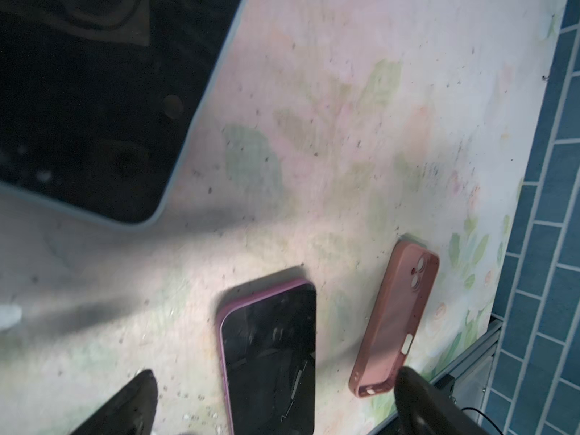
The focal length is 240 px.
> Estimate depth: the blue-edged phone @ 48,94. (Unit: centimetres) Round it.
~8 cm
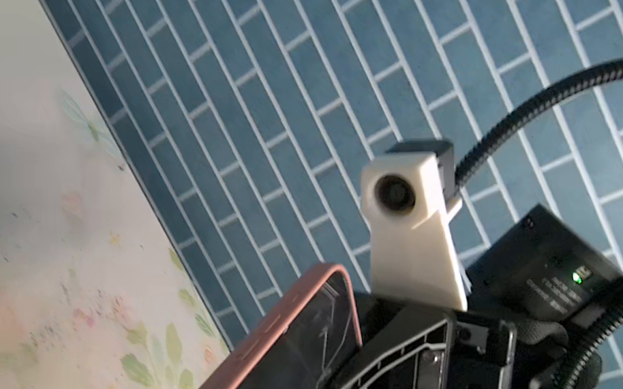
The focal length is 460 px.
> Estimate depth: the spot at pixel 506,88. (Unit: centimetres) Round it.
~62 cm
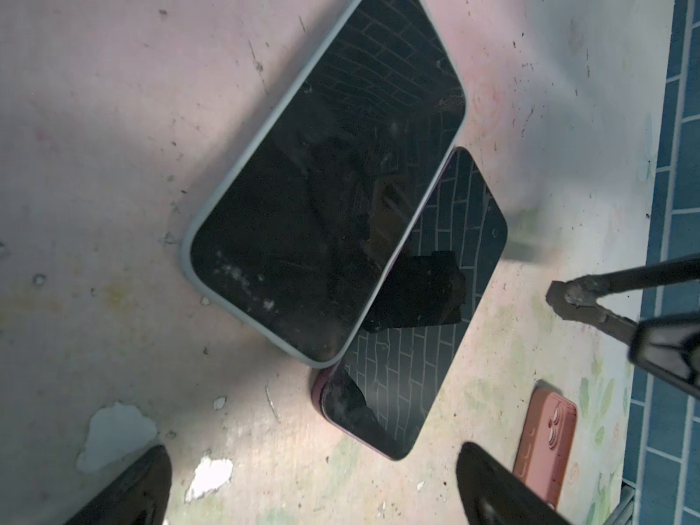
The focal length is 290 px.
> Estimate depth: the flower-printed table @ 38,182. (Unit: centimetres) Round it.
~7 cm
